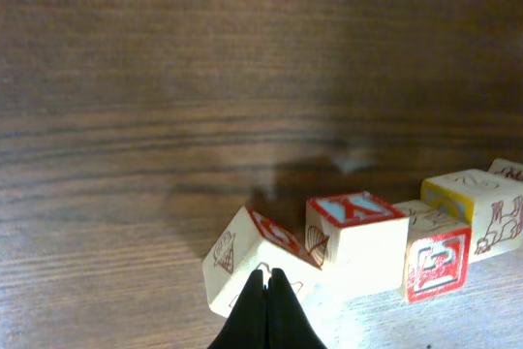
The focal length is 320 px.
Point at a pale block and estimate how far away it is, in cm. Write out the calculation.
Pixel: (440, 234)
Opposite edges: (432, 208), (436, 296)
Apparent size = √((436 - 432)² + (296 - 208)²) = 88 px
True size ≈ 3.7 cm
Depth = focal length · true size / apparent size = 320 · 3.7 / 88 = 13.5 cm
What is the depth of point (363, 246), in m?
0.114
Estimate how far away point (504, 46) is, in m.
0.143
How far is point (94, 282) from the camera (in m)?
0.121
